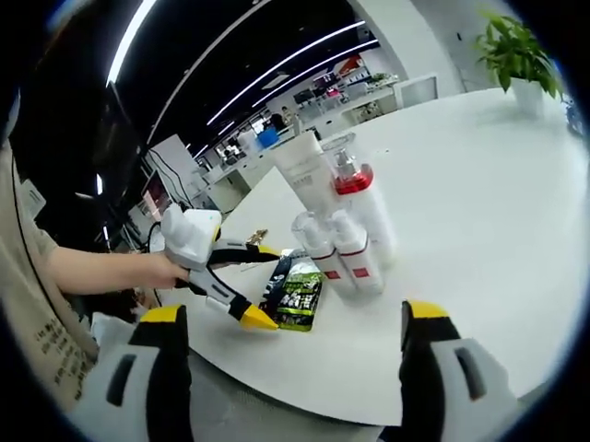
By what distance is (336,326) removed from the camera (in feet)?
0.657

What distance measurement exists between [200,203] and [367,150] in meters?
4.054

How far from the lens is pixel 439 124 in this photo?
17.65 inches

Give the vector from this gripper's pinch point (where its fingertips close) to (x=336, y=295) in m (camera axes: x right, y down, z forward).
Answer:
(0.046, 0.045, 0.110)

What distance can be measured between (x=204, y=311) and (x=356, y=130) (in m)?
1.008

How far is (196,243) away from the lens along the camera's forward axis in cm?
21.1

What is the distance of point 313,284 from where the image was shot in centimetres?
27.2

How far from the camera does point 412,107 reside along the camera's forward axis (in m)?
0.765

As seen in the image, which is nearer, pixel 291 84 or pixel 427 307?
pixel 427 307

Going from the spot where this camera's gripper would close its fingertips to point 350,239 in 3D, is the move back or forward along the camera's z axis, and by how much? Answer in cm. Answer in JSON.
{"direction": "forward", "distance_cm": 3.7}

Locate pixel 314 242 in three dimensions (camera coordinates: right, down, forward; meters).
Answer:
(0.020, 0.022, 0.184)

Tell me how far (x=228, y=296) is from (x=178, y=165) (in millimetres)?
4594

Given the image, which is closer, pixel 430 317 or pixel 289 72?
pixel 430 317

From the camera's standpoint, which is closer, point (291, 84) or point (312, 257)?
point (312, 257)

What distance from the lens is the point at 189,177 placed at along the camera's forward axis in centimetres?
387.2

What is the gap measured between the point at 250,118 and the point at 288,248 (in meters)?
5.757

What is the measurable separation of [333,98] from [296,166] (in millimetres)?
4554

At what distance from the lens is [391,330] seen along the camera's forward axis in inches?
6.25

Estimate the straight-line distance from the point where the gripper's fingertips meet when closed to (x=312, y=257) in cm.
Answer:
7.0

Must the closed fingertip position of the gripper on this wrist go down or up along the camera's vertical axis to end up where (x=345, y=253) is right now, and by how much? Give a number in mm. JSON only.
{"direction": "up", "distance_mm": 24}

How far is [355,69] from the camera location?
152.82 inches

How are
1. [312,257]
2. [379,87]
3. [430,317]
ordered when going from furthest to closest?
[379,87] > [312,257] > [430,317]

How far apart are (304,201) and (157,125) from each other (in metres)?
4.540

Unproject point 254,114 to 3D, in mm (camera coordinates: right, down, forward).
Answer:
(-1154, -3121, 5066)

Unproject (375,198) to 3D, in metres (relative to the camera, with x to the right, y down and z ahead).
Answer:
(0.081, -0.021, 0.180)

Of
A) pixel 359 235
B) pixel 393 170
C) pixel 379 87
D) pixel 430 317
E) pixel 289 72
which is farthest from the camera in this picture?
pixel 289 72

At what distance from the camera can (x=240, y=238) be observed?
0.574m
